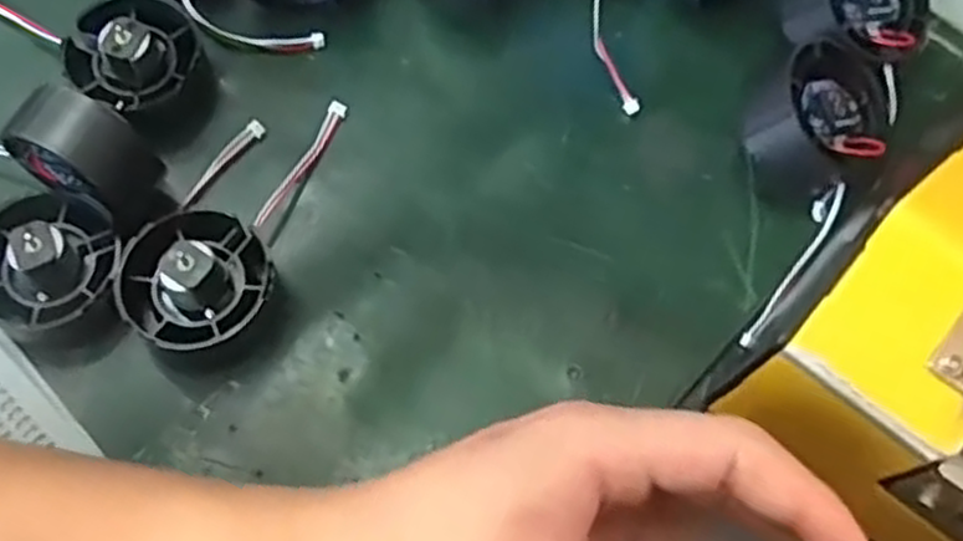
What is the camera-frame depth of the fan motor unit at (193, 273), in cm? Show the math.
Edge pixels: (113, 285), (273, 284)
True span across the line of sight ≈ 5.6 cm
Span in the image = sqrt((273 - 113)^2 + (285 - 284)^2) = 160 px
Focal length ≈ 890 px
Distance from the camera = focal length * true span / span in the image = 890 * 5.6 / 160 = 31.1 cm
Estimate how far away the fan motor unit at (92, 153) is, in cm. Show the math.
Edge pixels: (10, 117), (157, 191)
True span across the line of sight ≈ 5.9 cm
Span in the image = sqrt((157 - 10)^2 + (191 - 117)^2) = 165 px
Distance from the camera = focal length * true span / span in the image = 890 * 5.9 / 165 = 31.8 cm
